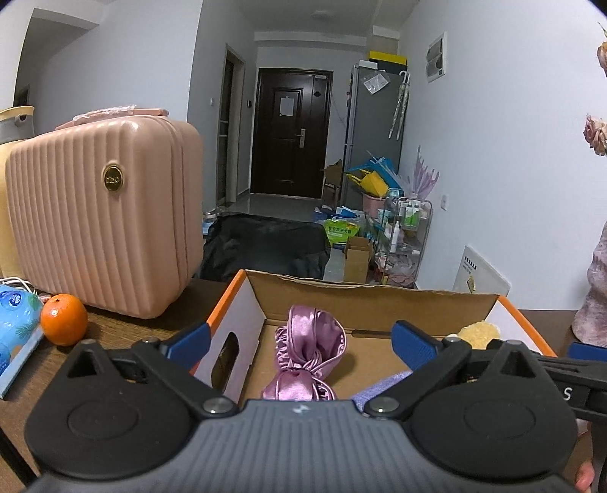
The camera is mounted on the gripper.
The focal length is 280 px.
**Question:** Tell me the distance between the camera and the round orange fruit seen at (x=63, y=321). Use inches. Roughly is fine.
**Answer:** 9

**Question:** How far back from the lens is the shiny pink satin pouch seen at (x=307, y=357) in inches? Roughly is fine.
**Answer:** 9

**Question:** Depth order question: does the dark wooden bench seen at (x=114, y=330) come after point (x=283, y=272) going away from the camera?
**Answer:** No

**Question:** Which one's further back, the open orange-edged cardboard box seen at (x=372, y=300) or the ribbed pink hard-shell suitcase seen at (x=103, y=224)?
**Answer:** open orange-edged cardboard box

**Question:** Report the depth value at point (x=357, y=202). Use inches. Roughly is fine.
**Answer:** 110

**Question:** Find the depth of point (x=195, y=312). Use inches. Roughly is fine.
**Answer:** 14

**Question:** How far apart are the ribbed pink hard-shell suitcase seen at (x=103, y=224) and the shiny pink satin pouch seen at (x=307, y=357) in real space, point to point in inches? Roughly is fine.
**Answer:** 10

